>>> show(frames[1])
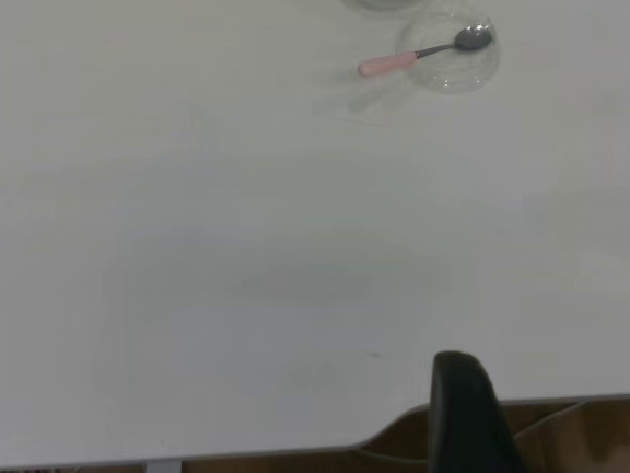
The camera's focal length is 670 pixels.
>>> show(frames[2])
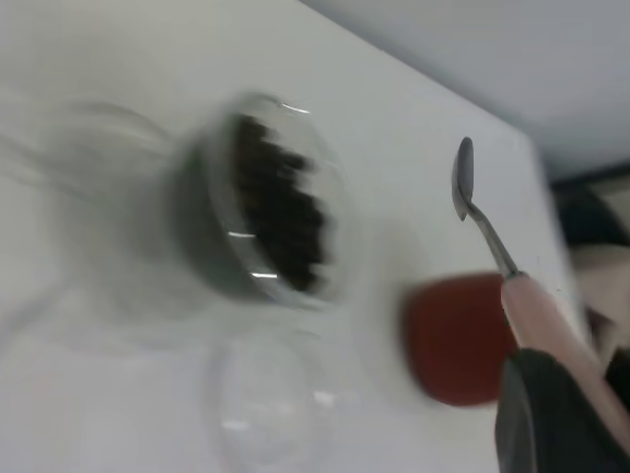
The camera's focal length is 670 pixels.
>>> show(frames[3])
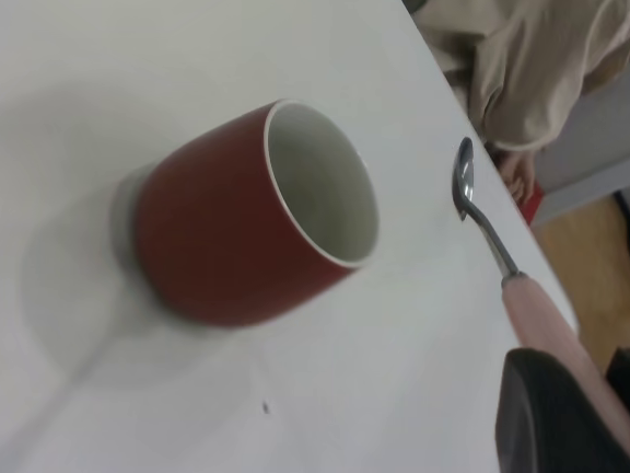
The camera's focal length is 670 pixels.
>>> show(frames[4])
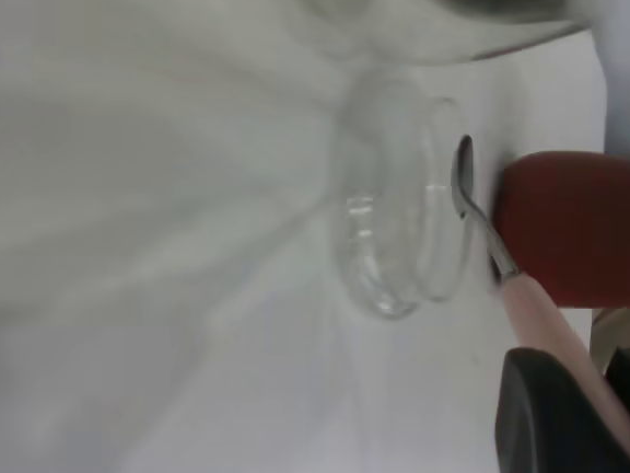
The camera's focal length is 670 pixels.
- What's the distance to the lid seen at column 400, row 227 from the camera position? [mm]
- 271 millimeters
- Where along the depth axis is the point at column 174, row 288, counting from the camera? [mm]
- 156 millimeters
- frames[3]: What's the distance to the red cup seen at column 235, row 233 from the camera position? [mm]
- 270 millimeters
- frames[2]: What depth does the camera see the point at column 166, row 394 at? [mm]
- 287 millimeters
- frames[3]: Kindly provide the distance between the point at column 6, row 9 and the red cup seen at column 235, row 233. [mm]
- 151 millimeters
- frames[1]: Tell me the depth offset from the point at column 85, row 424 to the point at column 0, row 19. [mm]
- 153 millimeters
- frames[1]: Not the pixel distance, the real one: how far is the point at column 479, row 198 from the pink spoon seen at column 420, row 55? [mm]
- 146 millimeters
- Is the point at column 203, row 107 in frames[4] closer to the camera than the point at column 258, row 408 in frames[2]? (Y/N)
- Y
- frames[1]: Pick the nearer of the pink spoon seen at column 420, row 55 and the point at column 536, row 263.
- The point at column 536, row 263
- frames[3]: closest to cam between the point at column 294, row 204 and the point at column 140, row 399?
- The point at column 140, row 399
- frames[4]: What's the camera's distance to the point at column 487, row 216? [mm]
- 378 millimeters
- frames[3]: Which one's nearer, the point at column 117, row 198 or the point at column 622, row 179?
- The point at column 117, row 198
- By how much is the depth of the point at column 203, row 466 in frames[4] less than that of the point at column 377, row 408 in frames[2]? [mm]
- 254 millimeters
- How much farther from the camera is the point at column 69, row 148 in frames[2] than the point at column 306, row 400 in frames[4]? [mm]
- 67 millimeters
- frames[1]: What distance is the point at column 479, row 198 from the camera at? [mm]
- 527 millimeters
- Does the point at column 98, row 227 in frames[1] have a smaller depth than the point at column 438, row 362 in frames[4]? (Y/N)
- N
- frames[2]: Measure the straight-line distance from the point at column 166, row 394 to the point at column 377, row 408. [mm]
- 175 millimeters
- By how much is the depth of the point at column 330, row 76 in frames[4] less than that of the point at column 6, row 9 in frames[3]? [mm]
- 89 millimeters
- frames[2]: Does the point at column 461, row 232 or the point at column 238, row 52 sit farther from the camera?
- The point at column 461, row 232
